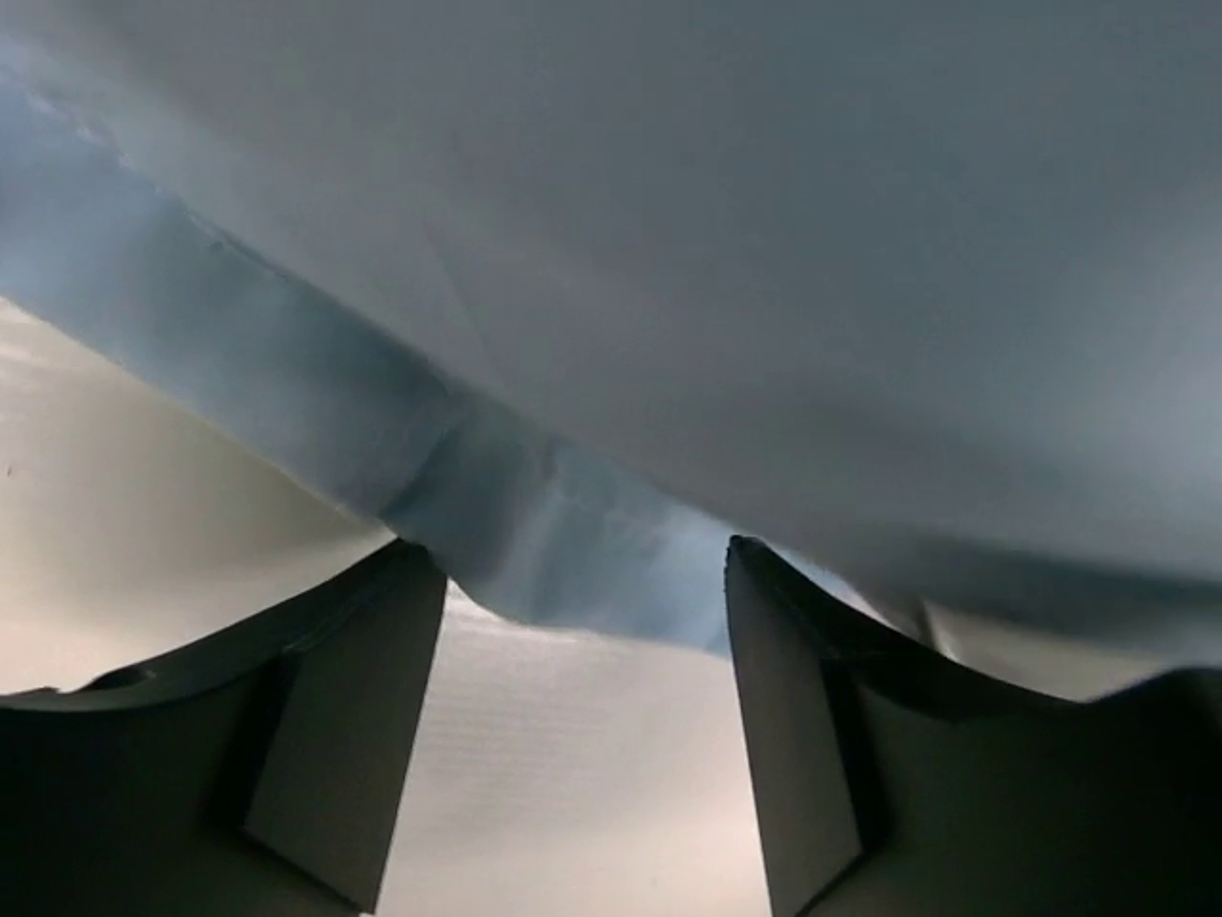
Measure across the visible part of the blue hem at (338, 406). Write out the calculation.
Real span ≈ 3.1 cm
Endpoints: (295, 477), (383, 335)
Apparent span = √((383 − 295)² + (477 − 335)²) = 167 px
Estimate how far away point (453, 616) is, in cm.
16.6
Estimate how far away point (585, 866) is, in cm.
21.0
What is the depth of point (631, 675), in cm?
19.5
